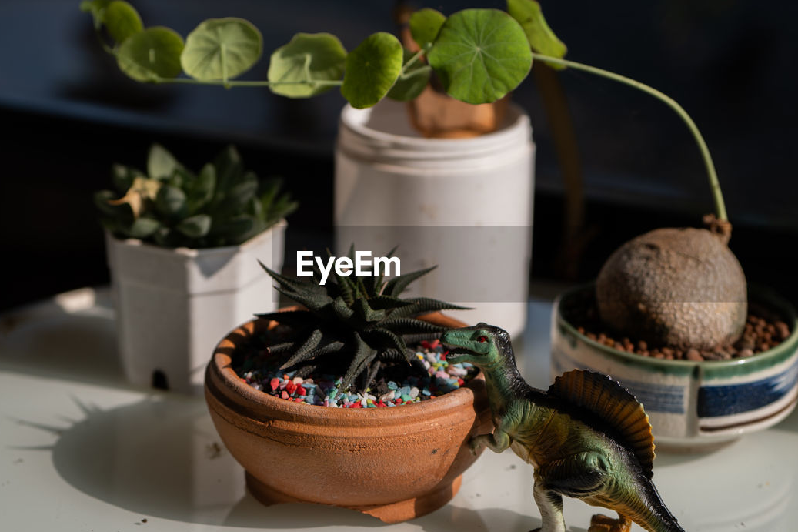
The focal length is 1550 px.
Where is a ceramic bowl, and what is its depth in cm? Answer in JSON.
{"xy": [692, 383], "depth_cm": 64.4}
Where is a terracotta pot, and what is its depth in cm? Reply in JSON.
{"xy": [345, 442], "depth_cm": 58.6}
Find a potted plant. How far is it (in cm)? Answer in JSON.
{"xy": [489, 78], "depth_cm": 63.5}
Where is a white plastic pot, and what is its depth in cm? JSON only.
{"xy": [442, 207], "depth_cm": 71.9}
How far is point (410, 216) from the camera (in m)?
0.72
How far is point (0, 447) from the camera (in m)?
0.67
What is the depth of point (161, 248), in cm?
69.6
